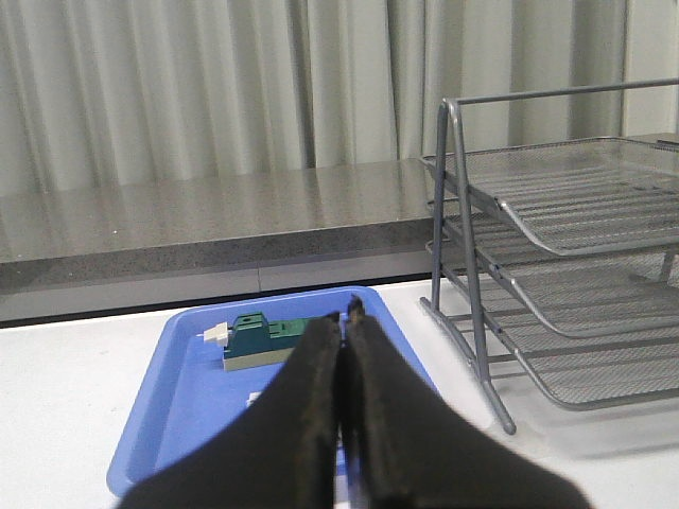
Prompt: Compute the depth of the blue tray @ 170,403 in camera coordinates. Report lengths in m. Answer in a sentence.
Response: It's 0.504 metres away.

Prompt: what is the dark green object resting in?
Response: the blue tray

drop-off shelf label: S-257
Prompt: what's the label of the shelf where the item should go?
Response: S-257

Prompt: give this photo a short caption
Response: gripper over a tray beside a wire rack

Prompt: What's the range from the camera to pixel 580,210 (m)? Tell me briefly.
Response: Estimated at 0.489 metres.

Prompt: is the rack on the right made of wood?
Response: no, it's grey metal wire

